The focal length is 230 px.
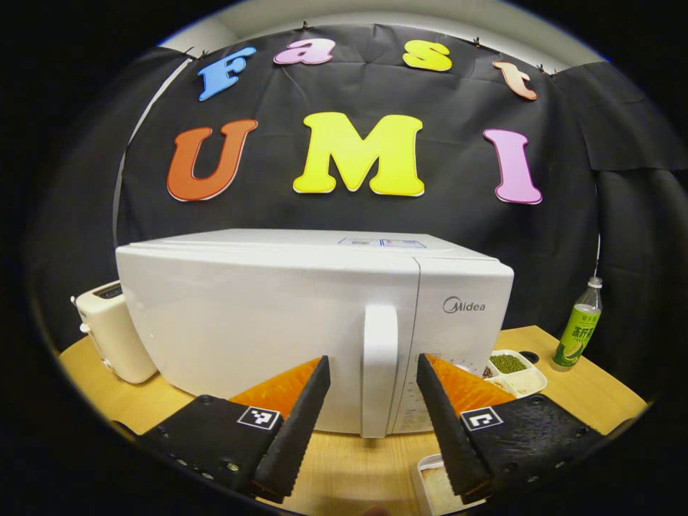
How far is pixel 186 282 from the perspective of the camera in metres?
0.15

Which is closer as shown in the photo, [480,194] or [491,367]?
[491,367]

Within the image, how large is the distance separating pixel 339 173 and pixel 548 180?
640 mm

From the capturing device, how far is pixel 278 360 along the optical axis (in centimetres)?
15.1

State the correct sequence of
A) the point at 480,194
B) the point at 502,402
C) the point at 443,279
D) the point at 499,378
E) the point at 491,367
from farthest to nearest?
the point at 480,194 → the point at 491,367 → the point at 499,378 → the point at 443,279 → the point at 502,402

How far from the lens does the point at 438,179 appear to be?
0.51m

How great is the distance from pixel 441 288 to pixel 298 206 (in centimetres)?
48.9

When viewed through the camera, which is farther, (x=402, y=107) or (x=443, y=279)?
(x=402, y=107)

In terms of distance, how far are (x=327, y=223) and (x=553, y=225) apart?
0.67 m

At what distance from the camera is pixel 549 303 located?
0.50 metres

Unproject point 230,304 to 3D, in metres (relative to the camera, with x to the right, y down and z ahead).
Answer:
(-0.083, 0.037, 0.148)

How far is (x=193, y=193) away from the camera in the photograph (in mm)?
537

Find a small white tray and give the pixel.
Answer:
(432, 486)

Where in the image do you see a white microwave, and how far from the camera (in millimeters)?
[266, 322], 147 millimeters

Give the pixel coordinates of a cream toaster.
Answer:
(110, 330)

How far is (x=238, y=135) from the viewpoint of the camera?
1.734 ft

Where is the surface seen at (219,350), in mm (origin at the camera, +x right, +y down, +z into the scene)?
(-108, 86, 159)

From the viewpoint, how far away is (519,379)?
22.8 centimetres

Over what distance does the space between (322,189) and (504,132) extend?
0.58 m

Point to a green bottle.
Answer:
(578, 326)

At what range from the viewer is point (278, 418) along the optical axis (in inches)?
2.75
